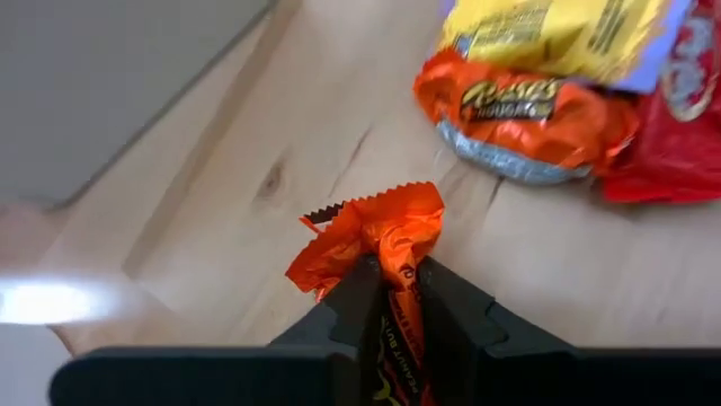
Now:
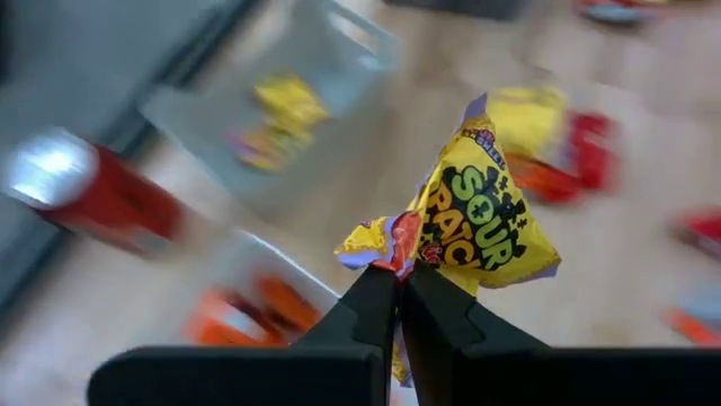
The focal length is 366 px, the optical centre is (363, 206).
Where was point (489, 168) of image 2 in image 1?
moved
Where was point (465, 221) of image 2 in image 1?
moved
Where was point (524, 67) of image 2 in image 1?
out of view
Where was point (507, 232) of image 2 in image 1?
moved
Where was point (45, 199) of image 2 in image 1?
out of view
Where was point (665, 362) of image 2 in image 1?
on the gripper
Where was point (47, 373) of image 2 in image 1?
out of view
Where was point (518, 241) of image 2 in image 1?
moved
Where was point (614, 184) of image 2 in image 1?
out of view
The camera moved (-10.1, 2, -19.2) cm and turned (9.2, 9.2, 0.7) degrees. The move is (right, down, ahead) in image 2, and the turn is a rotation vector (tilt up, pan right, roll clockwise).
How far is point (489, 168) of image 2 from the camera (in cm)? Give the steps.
In image 1: it moved, so can't triangulate
Estimated depth ≈ 10.8 cm
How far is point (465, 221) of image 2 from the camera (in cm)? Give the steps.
In image 1: it moved, so can't triangulate
Estimated depth ≈ 10.6 cm
